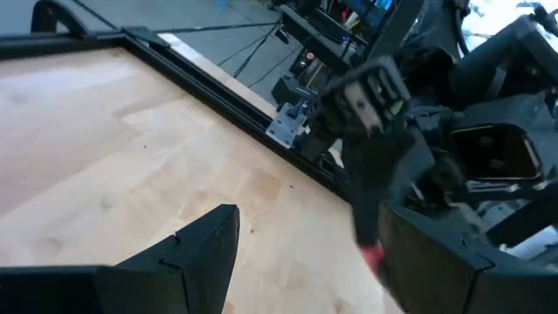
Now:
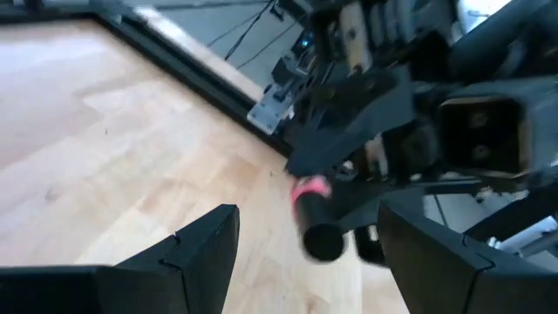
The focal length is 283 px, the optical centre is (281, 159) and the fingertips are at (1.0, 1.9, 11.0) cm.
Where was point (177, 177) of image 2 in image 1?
[210, 189]
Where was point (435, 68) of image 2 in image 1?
[437, 85]
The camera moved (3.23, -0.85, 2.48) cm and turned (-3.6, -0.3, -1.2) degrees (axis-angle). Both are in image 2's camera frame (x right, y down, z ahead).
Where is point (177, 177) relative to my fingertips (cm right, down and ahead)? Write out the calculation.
In image 1: (210, 189)
Lens distortion: small
Without the rotation = (210, 189) rotated by (3.6, 0.3, 1.2) degrees = (211, 170)
Disparity in x = 211 - 177 = 34 px
Pixels from centre = 211 - 281 = -70 px
Depth = (focal length * move right - pixels from centre * move ahead) / disparity = (283 * 3.23 - (-70) * 2.48) / 34 = (914.09 - (-173.6)) / 34 = 1087.69 / 34 = 32.0 cm
Right of the camera = (x - centre x) * depth / focal length = (177 - 281) * 32.0 / 283 = -11.8 cm
Down from the camera = (y - centre y) * depth / focal length = (177 - 159) * 32.0 / 283 = 2.0 cm
Offset = (right, down, depth) - fingertips = (-11.8, 2.0, 32.0) - (1.0, 1.9, 11.0) = (-12.8, 0.1, 21.0) cm
Is that point where the fingertips would close? no
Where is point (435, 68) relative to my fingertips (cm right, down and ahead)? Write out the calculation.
In image 1: (437, 85)
Lens distortion: small
Without the rotation = (437, 85) rotated by (3.6, 0.3, 1.2) degrees = (444, 69)
Disparity in x = 444 - 435 = 9 px, too small to triangulate
Depth by eye ~ 20.8 cm
Right of the camera = (x - centre x) * depth / focal length = (435 - 281) * 20.8 / 283 = 11.3 cm
Down from the camera = (y - centre y) * depth / focal length = (68 - 159) * 20.8 / 283 = -6.7 cm
Offset = (right, down, depth) - fingertips = (11.3, -6.7, 20.8) - (1.0, 1.9, 11.0) = (10.3, -8.6, 9.8) cm
Is that point where the fingertips would close? no
